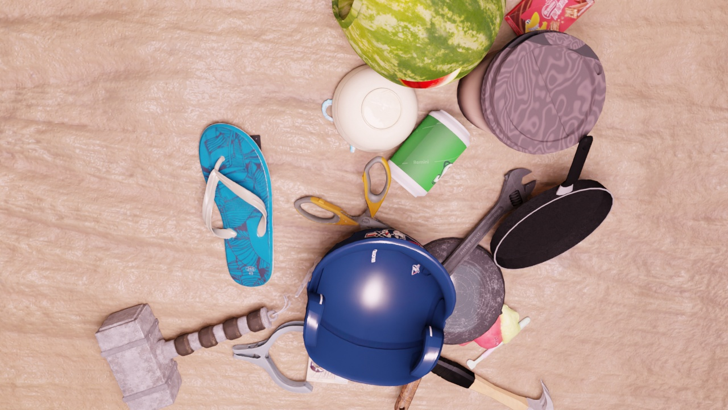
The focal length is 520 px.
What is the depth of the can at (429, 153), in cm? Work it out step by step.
Edges: (456, 119), (399, 184)
Physical size: about 14.8 cm
Size in the image = sqrt((456 - 399)^2 + (184 - 119)^2) = 86 px
Distance from the camera = focal length * physical size / size in the image = 520 * 14.8 / 86 = 89.5 cm
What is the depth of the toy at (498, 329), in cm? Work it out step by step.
Edges: (462, 345), (506, 305)
Physical size: about 11.6 cm
Size in the image = sqrt((506 - 462)^2 + (345 - 305)^2) = 59 px
Distance from the camera = focal length * physical size / size in the image = 520 * 11.6 / 59 = 102.2 cm
